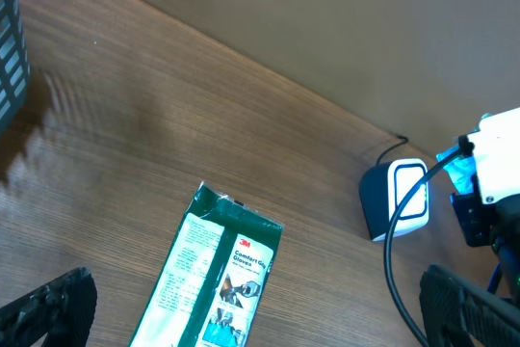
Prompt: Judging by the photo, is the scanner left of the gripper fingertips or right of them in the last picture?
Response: right

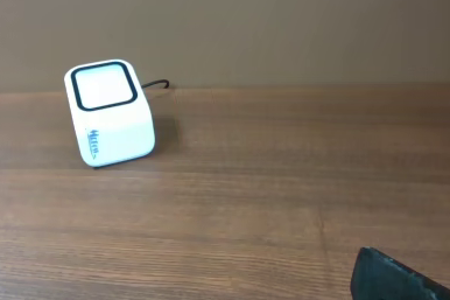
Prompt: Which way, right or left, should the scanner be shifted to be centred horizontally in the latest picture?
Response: right

